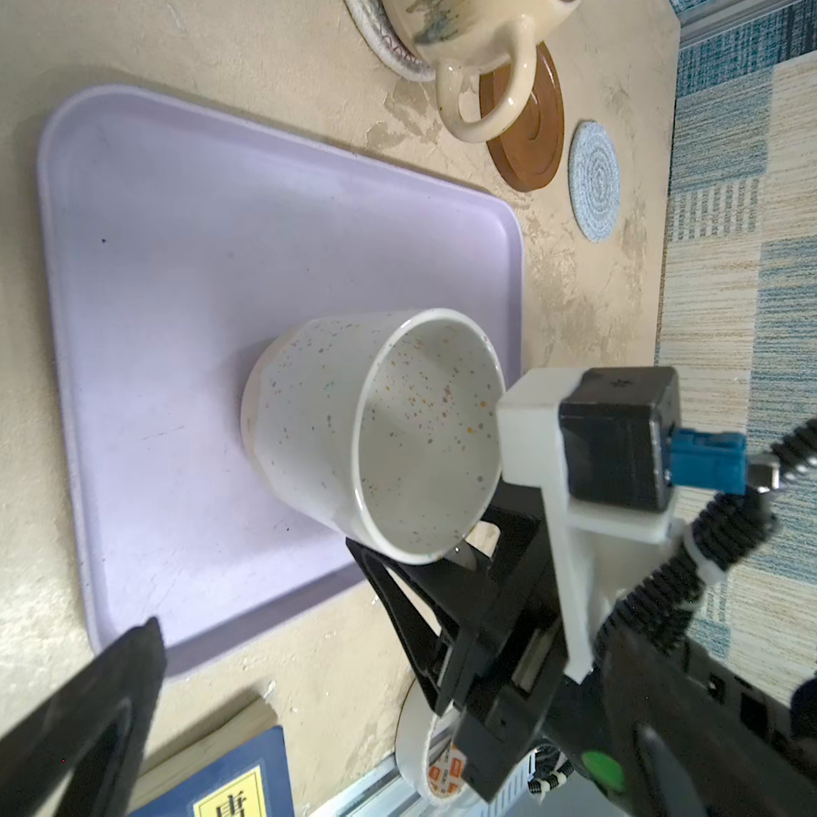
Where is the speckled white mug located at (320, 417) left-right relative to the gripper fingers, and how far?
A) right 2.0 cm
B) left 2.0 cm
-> B
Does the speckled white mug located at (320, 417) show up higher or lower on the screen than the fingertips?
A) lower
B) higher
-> B
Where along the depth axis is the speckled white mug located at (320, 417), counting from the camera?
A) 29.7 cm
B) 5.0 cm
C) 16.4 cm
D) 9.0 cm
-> C
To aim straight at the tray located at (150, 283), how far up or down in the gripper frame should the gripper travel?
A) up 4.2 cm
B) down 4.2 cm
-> A
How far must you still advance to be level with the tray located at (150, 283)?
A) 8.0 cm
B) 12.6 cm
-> B
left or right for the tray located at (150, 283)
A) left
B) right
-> A
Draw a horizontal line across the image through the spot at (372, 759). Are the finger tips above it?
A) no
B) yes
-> B
